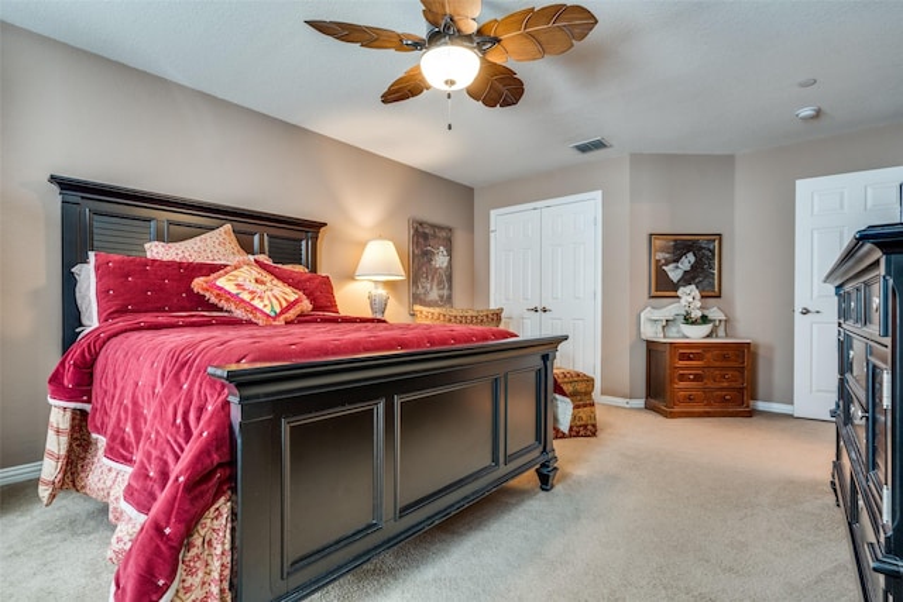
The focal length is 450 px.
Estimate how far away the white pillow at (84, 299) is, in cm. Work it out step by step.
Opposite edges: (80, 263), (89, 327)
Physical span: about 36.1 cm
Span in pixels = sqrt((89 - 80)^2 + (327 - 263)^2) = 65 px
Depth = focal length * physical span / span in pixels = 450 * 36.1 / 65 = 249.9 cm
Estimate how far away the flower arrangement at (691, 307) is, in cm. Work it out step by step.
Opposite edges: (689, 284), (696, 324)
Physical span: about 38.7 cm
Span in pixels = sqrt((696 - 689)^2 + (324 - 284)^2) = 41 px
Depth = focal length * physical span / span in pixels = 450 * 38.7 / 41 = 424.8 cm
